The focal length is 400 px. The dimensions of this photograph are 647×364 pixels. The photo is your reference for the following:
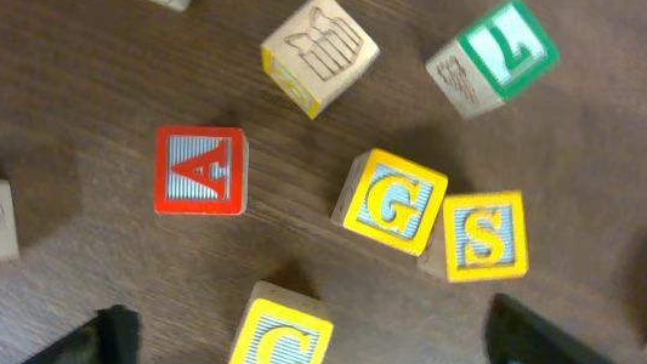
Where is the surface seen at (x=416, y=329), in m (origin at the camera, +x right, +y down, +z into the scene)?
(0.040, 0.064, 0.173)

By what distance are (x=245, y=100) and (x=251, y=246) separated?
0.063 metres

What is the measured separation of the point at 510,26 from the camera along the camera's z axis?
152 mm

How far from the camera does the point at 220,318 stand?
0.533ft

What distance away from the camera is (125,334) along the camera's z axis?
8.7cm

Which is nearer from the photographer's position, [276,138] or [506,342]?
[506,342]

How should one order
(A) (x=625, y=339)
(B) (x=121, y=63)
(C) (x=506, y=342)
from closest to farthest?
1. (C) (x=506, y=342)
2. (B) (x=121, y=63)
3. (A) (x=625, y=339)

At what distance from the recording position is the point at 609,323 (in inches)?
7.27

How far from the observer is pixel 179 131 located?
135mm

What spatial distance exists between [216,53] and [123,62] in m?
0.040

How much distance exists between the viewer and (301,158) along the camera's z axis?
0.171 metres

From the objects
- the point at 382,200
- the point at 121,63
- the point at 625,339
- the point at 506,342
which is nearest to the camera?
the point at 506,342

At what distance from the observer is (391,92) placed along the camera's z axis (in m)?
0.177

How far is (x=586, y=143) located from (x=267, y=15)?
15.6 centimetres

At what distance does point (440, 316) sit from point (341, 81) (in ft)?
0.358

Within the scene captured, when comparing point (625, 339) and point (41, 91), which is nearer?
point (41, 91)

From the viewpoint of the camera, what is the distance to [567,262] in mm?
184

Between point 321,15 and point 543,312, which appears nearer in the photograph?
point 321,15

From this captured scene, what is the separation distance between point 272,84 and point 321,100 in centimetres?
3.8

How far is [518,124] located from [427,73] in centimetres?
4.8

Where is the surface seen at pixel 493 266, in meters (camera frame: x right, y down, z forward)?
(0.061, 0.031, 0.146)

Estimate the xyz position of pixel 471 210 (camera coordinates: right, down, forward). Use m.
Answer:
(0.053, 0.010, 0.146)

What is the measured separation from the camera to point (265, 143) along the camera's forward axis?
16.9 centimetres
